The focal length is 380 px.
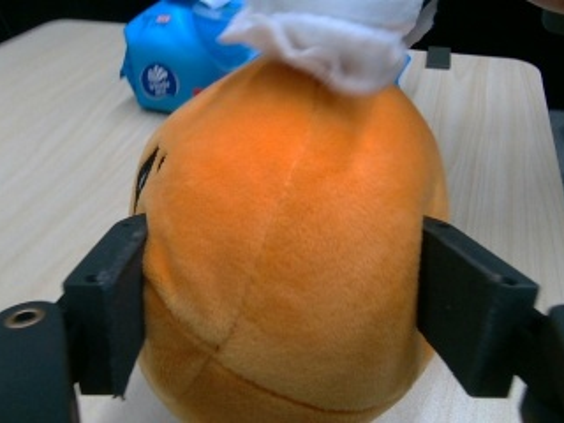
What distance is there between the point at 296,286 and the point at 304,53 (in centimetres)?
5.5

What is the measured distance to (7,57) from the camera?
16.81 inches

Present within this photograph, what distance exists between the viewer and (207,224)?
74mm

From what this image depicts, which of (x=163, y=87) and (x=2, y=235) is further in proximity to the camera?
(x=163, y=87)

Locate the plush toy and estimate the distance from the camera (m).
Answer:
(286, 245), 0.072 m

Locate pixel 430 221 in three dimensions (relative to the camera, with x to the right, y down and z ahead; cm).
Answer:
(3.4, 0.2, 9.3)

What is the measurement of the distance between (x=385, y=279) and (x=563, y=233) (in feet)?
0.648

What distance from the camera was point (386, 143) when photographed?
8.2cm

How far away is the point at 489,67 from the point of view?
0.368 m

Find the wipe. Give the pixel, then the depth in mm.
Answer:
(339, 41), 90 mm

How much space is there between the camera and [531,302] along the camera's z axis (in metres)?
0.070

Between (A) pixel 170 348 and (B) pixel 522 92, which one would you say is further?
(B) pixel 522 92

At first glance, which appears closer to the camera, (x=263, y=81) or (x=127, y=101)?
(x=263, y=81)

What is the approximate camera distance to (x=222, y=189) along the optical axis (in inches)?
2.94

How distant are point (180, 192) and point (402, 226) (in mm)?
46

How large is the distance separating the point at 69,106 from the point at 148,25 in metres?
0.116

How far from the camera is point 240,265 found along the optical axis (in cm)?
7.2

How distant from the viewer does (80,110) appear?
1.084 feet

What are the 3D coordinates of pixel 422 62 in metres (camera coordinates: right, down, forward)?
(0.133, -0.143, 0.379)
